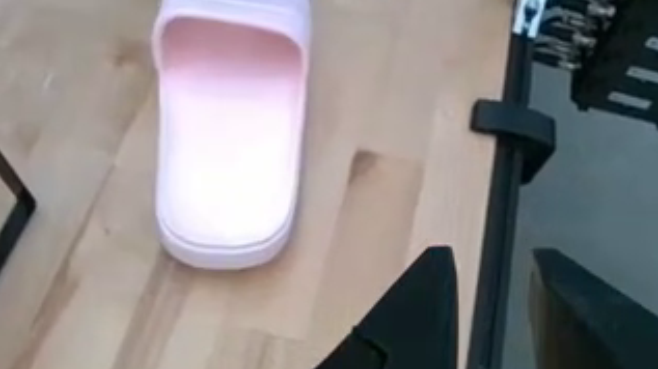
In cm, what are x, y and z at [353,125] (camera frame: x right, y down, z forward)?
(1.9, -4.1, 46.5)

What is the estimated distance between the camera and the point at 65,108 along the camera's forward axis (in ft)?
1.49

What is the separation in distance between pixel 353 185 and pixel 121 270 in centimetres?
14.6

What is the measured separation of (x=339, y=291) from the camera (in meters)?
0.41

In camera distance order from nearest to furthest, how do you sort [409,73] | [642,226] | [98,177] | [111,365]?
[111,365] → [98,177] → [409,73] → [642,226]

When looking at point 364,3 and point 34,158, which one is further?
point 364,3

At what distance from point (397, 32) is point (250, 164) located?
17.5 cm

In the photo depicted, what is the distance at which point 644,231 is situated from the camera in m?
1.27

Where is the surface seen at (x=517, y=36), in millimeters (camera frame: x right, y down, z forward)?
(151, -118, 516)

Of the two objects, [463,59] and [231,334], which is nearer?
[231,334]

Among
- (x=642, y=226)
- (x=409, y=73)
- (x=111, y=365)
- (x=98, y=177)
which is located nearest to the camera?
(x=111, y=365)

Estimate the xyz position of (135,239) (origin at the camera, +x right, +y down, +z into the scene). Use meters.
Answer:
(-0.110, 0.031, 0.414)

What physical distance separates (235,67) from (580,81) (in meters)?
0.40

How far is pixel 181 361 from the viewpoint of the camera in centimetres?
38.1

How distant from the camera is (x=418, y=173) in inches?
17.71

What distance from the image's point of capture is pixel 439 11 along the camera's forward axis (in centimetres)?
52.6

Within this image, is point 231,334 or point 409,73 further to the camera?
point 409,73

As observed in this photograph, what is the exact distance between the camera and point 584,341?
0.243ft

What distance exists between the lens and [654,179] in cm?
133.0

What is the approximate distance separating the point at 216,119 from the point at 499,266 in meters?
0.20

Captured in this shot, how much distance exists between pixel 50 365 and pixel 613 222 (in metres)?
1.14

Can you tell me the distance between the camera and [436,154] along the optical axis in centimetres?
45.9

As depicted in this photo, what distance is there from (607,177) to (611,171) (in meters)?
0.02
